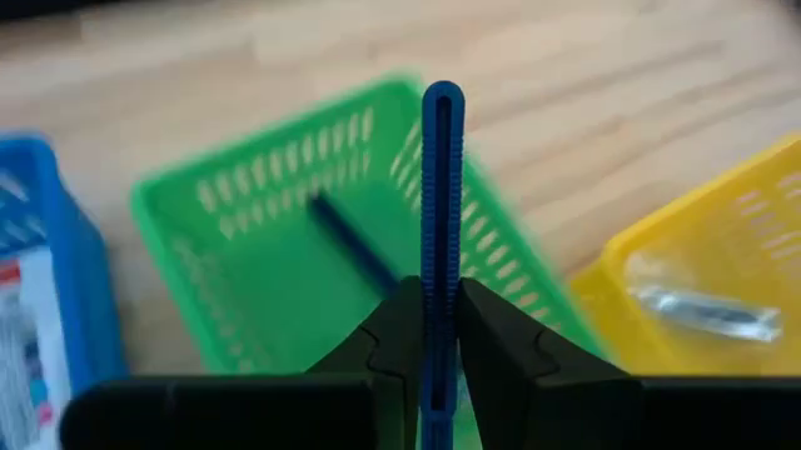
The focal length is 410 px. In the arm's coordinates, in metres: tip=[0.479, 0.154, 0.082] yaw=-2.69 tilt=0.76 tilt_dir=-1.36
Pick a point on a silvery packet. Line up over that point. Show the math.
Silvery packet: pixel (701, 313)
Spot straight below the gripper: (441, 299)
Offset right in the picture ≈ 0.164 m
Offset up in the picture ≈ 0.015 m (measured in the arm's xy plane; from this camera angle, the point appears below the landing spot)
Picture right, in the arm's axes = (cos(yaw), sin(yaw)) = (cos(-2.69), sin(-2.69)) = (-0.900, -0.436)
Picture up, in the arm's axes = (-sin(yaw), cos(yaw)) = (0.436, -0.900)
Move = offset right * picture right + offset up * picture up = 0.164 * (-0.900, -0.436) + 0.015 * (0.436, -0.900) = (-0.141, -0.085) m
Target = tip + move = (0.479, 0.154) + (-0.141, -0.085) = (0.338, 0.069) m
Distance to move = sqrt((-0.141)^2 + (-0.085)^2) = 0.165 m
Lined up already (within 0.02 m)? 0.165 >= 0.02, so no
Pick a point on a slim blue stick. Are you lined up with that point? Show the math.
Slim blue stick: pixel (442, 188)
Spot straight below the gripper: (441, 299)
Offset right in the picture ≈ -0.006 m
Offset up in the picture ≈ 0.023 m
Picture right, in the arm's axes = (cos(yaw), sin(yaw)) = (cos(-2.69), sin(-2.69)) = (-0.900, -0.436)
Picture up, in the arm's axes = (-sin(yaw), cos(yaw)) = (0.436, -0.900)
Move = offset right * picture right + offset up * picture up = -0.006 * (-0.900, -0.436) + 0.023 * (0.436, -0.900) = (0.015, -0.018) m
Target = tip + move = (0.479, 0.154) + (0.015, -0.018) = (0.494, 0.136) m
Distance to move = sqrt(0.015^2 + (-0.018)^2) = 0.023 m
Lined up (within 0.02 m)? 0.023 >= 0.02, so no
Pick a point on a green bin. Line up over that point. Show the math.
Green bin: pixel (294, 256)
Spot straight below the gripper: (441, 299)
Offset right in the picture ≈ -0.044 m
Offset up in the picture ≈ 0.036 m
Picture right, in the arm's axes = (cos(yaw), sin(yaw)) = (cos(-2.69), sin(-2.69)) = (-0.900, -0.436)
Picture up, in the arm's axes = (-sin(yaw), cos(yaw)) = (0.436, -0.900)
Move = offset right * picture right + offset up * picture up = -0.044 * (-0.900, -0.436) + 0.036 * (0.436, -0.900) = (0.055, -0.013) m
Target = tip + move = (0.479, 0.154) + (0.055, -0.013) = (0.534, 0.141) m
Distance to move = sqrt(0.055^2 + (-0.013)^2) = 0.057 m
Lined up already (within 0.02 m)? 0.057 >= 0.02, so no
